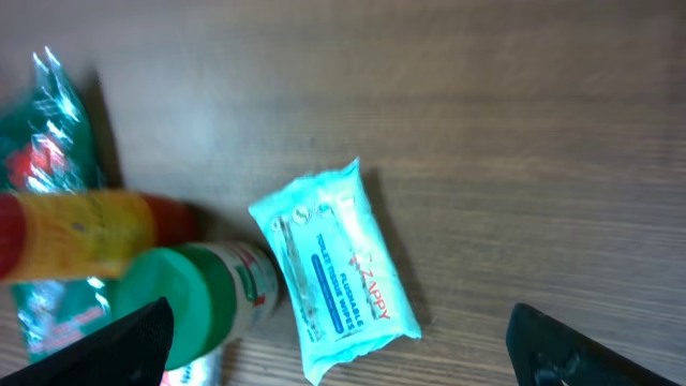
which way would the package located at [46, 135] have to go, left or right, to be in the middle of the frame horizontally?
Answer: Right.
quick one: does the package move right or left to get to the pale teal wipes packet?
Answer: Right.
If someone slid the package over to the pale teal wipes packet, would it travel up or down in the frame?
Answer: Down.
